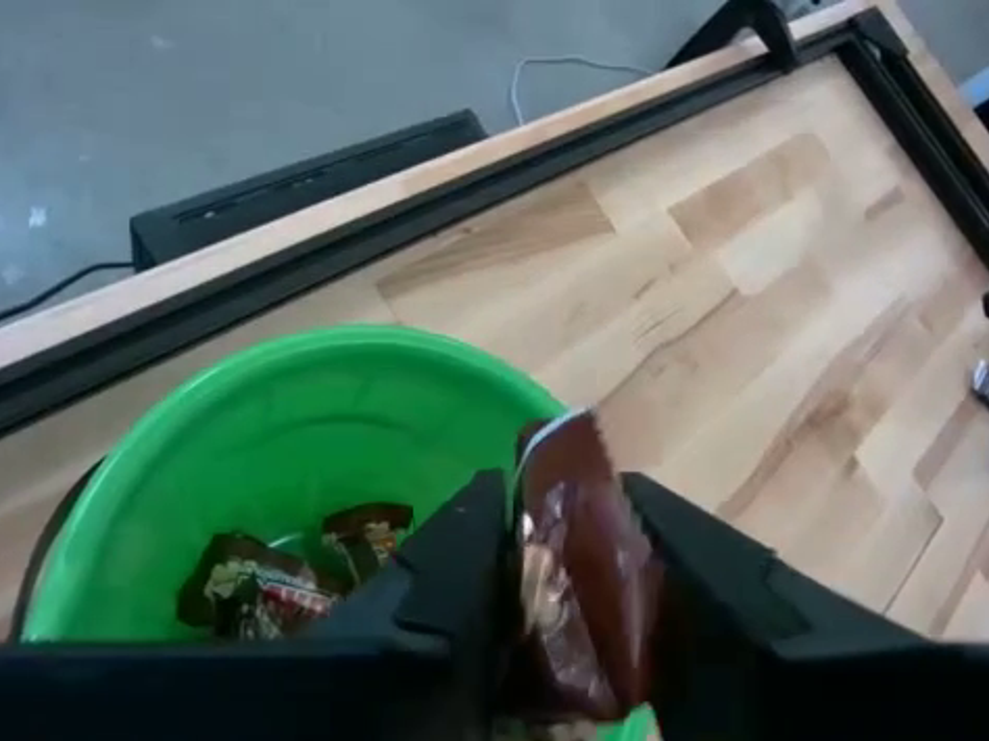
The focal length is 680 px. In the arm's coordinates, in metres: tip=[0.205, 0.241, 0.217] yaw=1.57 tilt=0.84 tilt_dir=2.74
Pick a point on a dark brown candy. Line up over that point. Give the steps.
Dark brown candy: at (574, 568)
Spot straight below the gripper: (326, 610)
Error right in the picture ≈ -0.010 m (as if seen from straight overhead; perspective puts the point's pixel right of the landing spot)
Error up in the picture ≈ -0.014 m (as if seen from straight overhead; perspective puts the point's pixel above the landing spot)
Picture right, in the arm's axes = (cos(yaw), sin(yaw)) = (cos(1.57), sin(1.57)) = (0.001, 1.000)
Picture up, in the arm's axes = (-sin(yaw), cos(yaw)) = (-1.000, 0.001)
Move = error right × picture right + error up × picture up = -0.010 × (0.001, 1.000) + (-0.014) × (-1.000, 0.001) = (0.014, -0.010) m
New position = tip + move = (0.205, 0.241) + (0.014, -0.010) = (0.219, 0.231) m
Distance to move = √(0.014² + (-0.010)²) = 0.017 m
Lined up before the move (within 0.02 m)? 0.017 < 0.02, so yes
